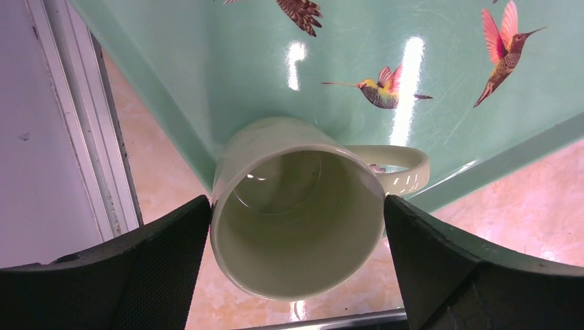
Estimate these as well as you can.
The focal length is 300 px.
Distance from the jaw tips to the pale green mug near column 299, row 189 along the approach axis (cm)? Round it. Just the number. 5
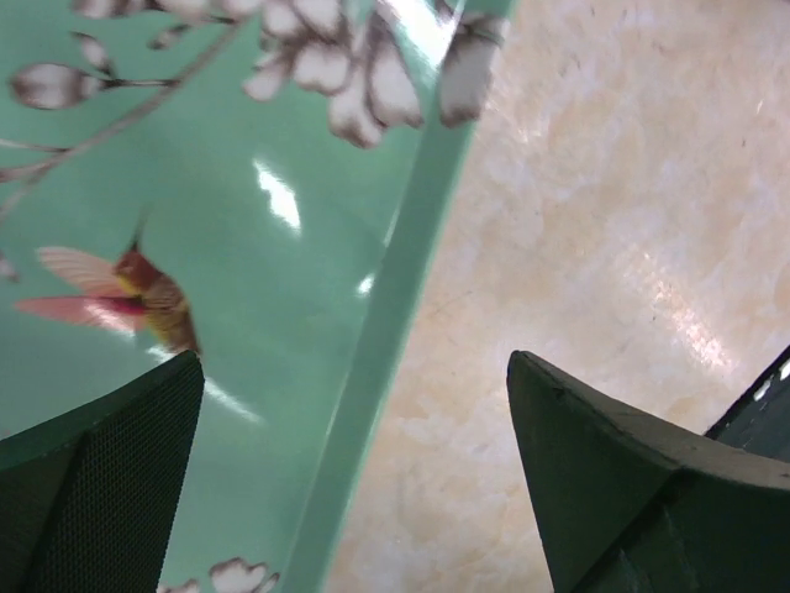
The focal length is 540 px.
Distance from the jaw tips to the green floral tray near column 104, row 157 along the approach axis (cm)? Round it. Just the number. 6
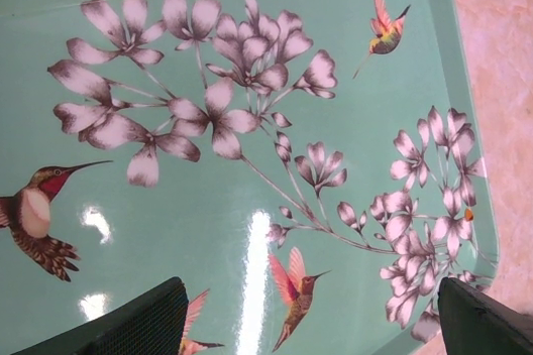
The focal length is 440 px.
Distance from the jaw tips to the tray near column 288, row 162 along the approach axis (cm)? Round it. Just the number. 14
